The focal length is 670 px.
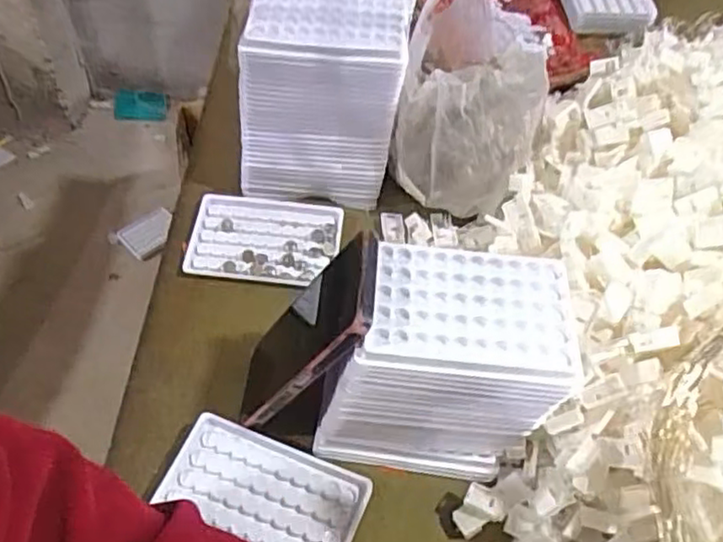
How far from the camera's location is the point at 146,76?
1701 millimetres

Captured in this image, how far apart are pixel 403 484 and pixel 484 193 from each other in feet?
0.838

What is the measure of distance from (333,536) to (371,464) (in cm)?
6.1

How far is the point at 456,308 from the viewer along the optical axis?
1.332ft

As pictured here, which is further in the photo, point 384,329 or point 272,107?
point 272,107

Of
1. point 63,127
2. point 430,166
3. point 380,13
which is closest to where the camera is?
point 380,13

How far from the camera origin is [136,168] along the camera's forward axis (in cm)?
163.1

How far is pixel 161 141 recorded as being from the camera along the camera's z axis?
164.9 centimetres

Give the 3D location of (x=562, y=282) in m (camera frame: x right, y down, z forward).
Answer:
(0.122, 0.008, 0.423)

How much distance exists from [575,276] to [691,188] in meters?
0.110

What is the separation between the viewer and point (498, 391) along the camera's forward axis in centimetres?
39.4

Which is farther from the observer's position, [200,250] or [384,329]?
[200,250]

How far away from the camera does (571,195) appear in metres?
0.553

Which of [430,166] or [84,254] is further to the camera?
[84,254]

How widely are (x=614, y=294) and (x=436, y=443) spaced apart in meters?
0.153

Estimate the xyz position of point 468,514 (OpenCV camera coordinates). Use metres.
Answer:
(0.070, 0.161, 0.438)

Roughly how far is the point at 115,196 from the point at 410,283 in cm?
135.3

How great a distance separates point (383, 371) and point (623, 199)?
0.247 m

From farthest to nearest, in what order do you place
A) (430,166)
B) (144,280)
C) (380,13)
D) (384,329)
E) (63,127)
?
1. (63,127)
2. (144,280)
3. (430,166)
4. (380,13)
5. (384,329)

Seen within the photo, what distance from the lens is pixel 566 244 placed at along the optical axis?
0.480m

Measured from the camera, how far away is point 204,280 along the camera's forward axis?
1.842ft

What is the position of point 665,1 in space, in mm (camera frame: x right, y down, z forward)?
(413, -365, 989)

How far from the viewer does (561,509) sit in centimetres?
44.8
